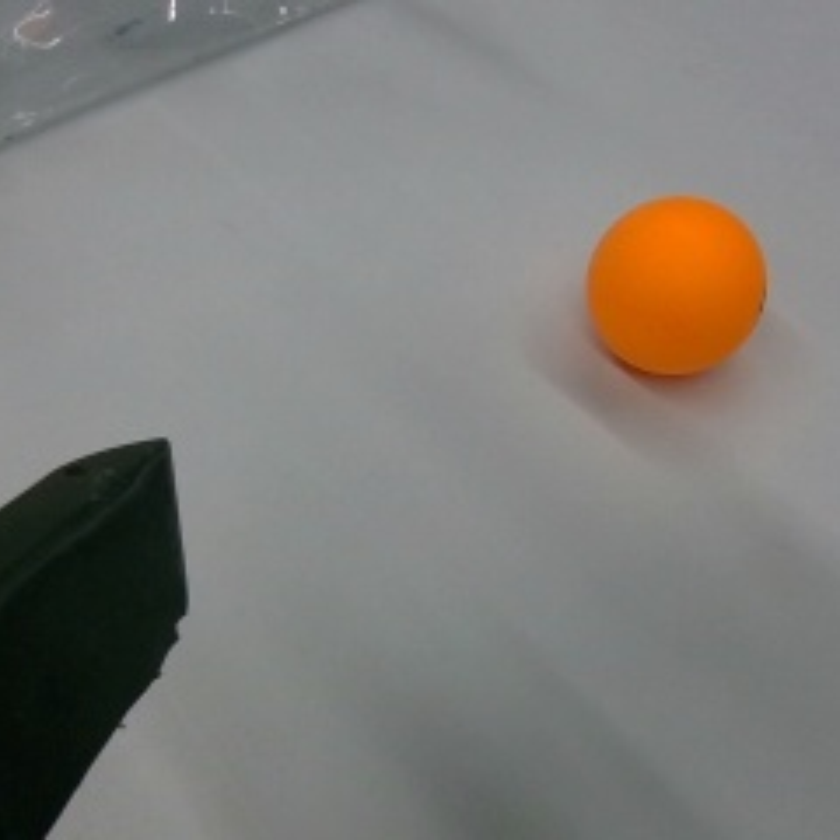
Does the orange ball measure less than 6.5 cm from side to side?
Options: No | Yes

Yes

